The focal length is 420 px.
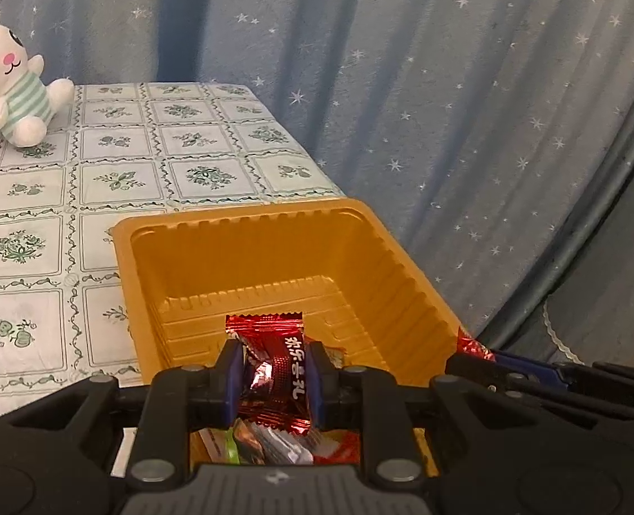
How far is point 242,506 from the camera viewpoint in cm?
5.3

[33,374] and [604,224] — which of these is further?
[604,224]

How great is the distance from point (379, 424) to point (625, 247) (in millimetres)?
1115

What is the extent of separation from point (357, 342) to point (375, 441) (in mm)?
268

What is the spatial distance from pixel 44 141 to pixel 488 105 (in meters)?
0.90

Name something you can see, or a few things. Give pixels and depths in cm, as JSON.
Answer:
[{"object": "table", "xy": [7, 241], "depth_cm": 29.4}, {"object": "white bunny", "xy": [1, 86], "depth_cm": 33.2}, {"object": "red candy", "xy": [275, 371], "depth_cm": 14.9}]

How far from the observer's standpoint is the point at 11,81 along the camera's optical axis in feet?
1.12

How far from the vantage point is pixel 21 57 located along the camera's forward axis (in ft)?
1.15

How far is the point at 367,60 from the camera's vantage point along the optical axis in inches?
28.69

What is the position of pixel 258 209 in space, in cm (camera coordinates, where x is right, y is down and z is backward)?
(-4.5, -3.7, -32.3)

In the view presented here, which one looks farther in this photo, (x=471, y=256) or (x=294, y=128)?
(x=471, y=256)

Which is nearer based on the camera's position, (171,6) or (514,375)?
(514,375)

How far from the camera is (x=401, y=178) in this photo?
0.89 metres

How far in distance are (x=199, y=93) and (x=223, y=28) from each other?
14.2cm

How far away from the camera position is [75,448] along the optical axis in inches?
2.32

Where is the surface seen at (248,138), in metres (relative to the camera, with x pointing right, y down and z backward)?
(-0.088, -0.156, -0.530)

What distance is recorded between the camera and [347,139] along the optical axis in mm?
845

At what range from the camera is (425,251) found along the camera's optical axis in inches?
48.15
